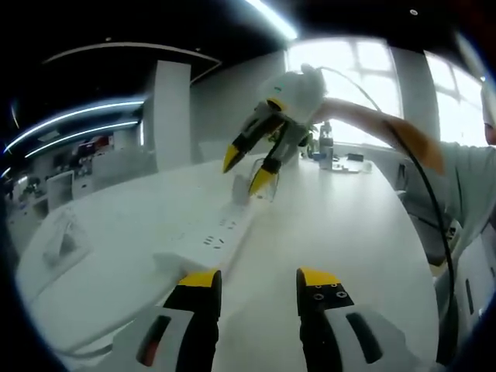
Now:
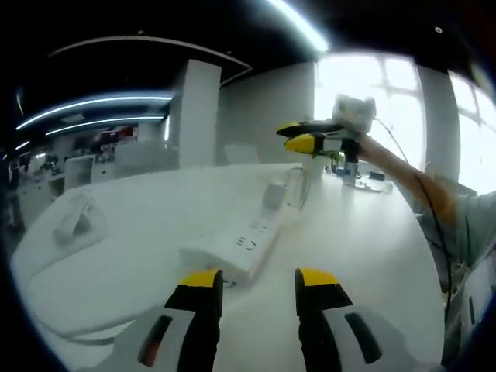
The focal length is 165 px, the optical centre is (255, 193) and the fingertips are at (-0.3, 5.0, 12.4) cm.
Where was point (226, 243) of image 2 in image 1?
[195, 244]
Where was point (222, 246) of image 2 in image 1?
[191, 247]
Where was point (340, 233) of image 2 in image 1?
[321, 219]
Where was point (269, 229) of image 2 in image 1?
[239, 225]
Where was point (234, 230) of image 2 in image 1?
[203, 229]
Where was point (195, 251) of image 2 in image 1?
[168, 255]
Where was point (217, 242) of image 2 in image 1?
[187, 243]
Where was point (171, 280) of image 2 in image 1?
[150, 286]
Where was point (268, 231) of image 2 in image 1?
[238, 227]
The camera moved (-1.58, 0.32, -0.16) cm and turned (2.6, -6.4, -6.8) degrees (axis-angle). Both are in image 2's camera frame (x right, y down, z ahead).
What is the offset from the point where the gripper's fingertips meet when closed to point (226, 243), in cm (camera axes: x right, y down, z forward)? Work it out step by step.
Same point in image 1: (195, 244)
Lens distortion: too large to triangulate
Estimated depth ≈ 19.2 cm
Right of the camera ≈ -3.5 cm
Down from the camera ≈ 6.2 cm
Offset = (right, down, depth) - fingertips = (-3.5, 6.2, 19.2) - (-0.3, 5.0, 12.4) = (-3.2, 1.2, 6.8) cm
Between the fingers? no
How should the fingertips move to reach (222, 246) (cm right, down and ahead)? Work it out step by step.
Same point in image 1: (191, 247)
Lens distortion: too large to triangulate
Estimated depth ≈ 18.6 cm
Right of the camera ≈ -3.8 cm
Down from the camera ≈ 6.3 cm
Offset = (right, down, depth) - fingertips = (-3.8, 6.3, 18.6) - (-0.3, 5.0, 12.4) = (-3.5, 1.3, 6.2) cm
Between the fingers? no
